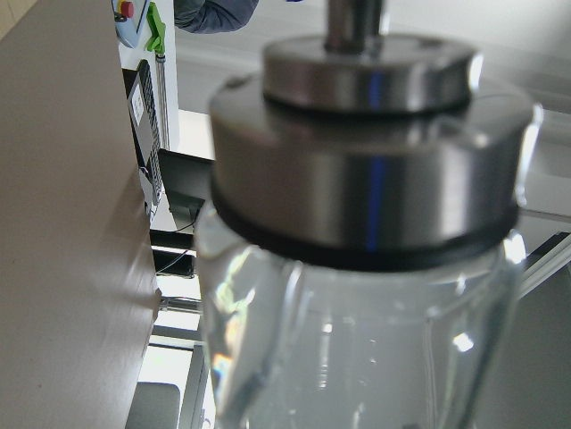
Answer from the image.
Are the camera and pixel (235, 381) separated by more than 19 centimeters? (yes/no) yes
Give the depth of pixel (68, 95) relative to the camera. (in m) 0.474 meters
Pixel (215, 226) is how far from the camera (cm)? 39.9 centimeters
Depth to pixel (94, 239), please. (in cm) 62.6 centimeters
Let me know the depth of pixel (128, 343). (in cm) 93.3 centimeters
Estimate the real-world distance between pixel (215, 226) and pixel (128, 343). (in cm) 67.0 centimeters
